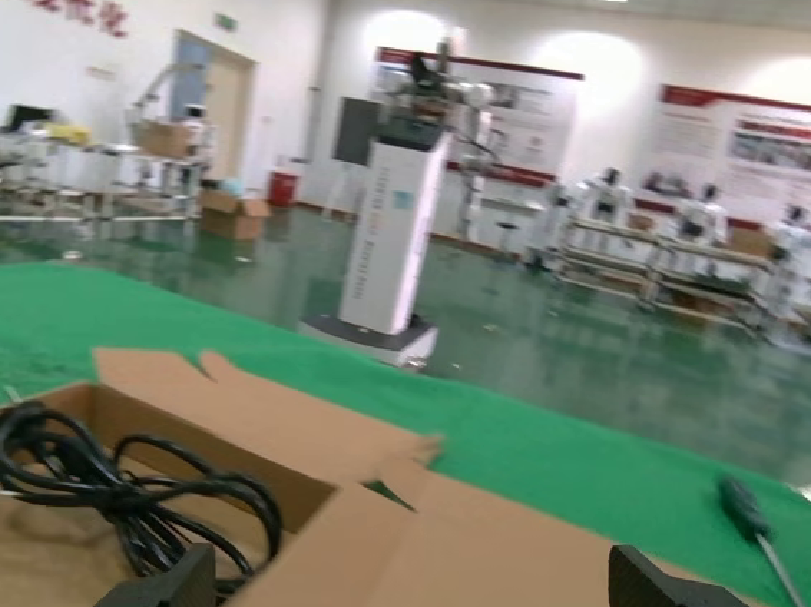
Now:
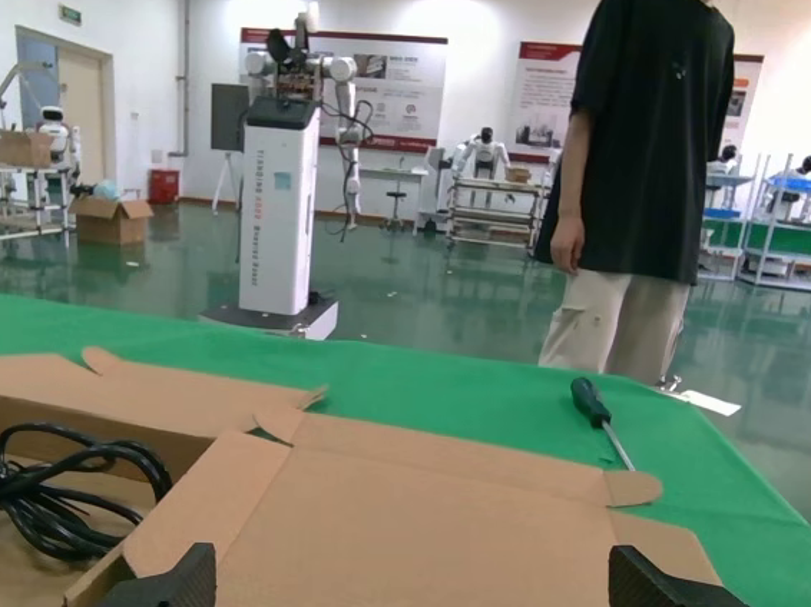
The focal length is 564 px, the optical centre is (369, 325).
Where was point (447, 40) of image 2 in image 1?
[584, 77]
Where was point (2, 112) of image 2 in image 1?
[152, 105]
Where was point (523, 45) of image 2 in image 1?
[666, 88]
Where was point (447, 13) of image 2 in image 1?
[589, 49]
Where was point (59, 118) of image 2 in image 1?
[200, 115]
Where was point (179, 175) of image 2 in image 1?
[298, 180]
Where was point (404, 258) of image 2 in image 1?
[506, 291]
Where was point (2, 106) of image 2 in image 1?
[153, 100]
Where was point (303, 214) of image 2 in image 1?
[416, 235]
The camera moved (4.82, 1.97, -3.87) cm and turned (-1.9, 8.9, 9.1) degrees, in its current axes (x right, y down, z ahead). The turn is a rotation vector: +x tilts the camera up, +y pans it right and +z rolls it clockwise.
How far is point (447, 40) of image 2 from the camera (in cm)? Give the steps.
In image 1: (584, 77)
Lens distortion: small
Corrected for the turn = (584, 77) rotated by (1.9, -8.9, -9.1) degrees = (450, 41)
Shift in x = 450 - 447 = 3 px, too small to triangulate
Depth by eye ~ 615.4 cm
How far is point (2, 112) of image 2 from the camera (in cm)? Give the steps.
In image 1: (152, 105)
Lens distortion: small
Corrected for the turn = (152, 105) rotated by (1.9, -8.9, -9.1) degrees = (2, 112)
Shift in x = 2 - 2 = 0 px, too small to triangulate
Depth by eye ~ 500.3 cm
